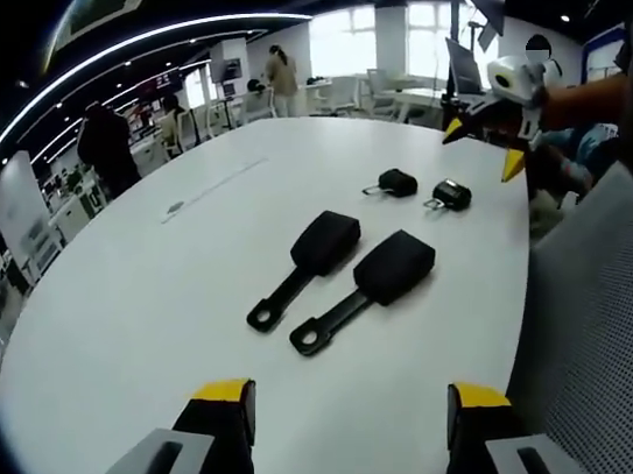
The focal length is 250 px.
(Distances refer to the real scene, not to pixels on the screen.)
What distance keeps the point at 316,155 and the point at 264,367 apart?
0.457 m

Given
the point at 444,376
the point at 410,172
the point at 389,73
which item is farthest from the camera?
the point at 389,73

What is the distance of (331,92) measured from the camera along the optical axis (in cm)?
317.9

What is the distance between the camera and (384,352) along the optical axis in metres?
0.185

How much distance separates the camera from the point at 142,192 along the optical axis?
2.004ft

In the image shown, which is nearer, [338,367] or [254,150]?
[338,367]

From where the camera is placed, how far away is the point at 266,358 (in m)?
0.197

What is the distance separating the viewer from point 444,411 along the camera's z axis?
0.439 feet

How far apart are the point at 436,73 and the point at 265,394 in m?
3.966

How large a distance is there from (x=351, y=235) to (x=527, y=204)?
1.120 feet

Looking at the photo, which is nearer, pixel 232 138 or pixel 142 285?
pixel 142 285

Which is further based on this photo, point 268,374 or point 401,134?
point 401,134

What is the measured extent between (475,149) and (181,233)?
687mm

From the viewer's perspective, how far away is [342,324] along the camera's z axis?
0.213 metres

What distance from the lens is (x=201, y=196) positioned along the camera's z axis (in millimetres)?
474

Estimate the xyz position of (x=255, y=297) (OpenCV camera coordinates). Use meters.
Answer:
(-0.066, 0.063, 0.252)

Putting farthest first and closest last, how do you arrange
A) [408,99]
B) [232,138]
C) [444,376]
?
[408,99]
[232,138]
[444,376]

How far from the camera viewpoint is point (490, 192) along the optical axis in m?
0.353

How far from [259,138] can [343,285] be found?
26.06 inches

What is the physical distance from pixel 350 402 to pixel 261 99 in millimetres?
3317

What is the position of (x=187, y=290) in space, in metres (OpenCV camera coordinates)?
(-0.165, 0.062, 0.275)

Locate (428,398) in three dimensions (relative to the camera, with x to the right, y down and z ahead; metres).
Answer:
(0.084, 0.124, 0.146)

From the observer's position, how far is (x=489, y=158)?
1.551 ft
